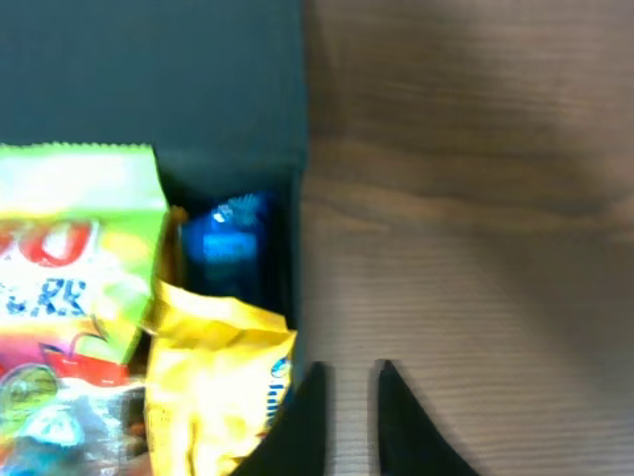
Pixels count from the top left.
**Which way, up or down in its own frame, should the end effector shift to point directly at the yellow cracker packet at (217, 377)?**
down

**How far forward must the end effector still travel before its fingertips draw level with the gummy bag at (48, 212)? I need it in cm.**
~6.4 centimetres

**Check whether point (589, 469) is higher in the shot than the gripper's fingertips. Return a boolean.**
false

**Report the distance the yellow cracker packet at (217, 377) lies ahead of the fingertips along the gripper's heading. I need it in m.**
~0.042 metres

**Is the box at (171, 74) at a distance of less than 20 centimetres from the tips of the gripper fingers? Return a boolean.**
true

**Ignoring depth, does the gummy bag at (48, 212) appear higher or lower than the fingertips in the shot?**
higher

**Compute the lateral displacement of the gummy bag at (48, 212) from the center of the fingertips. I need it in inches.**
left by 4.1 inches

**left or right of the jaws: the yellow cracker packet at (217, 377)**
left

